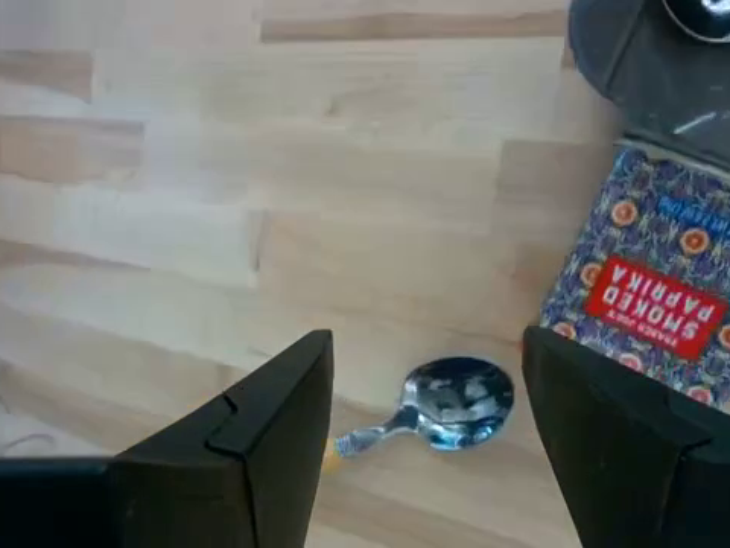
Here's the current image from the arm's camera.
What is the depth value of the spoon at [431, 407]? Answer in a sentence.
It's roughly 0.225 m from the lens.

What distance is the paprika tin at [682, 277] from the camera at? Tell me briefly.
Around 0.166 m.

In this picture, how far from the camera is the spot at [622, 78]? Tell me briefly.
Approximately 0.189 m.

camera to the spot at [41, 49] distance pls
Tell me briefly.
Looks like 0.341 m.

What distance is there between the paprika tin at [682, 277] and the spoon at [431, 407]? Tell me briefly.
Best guess: 0.116 m.

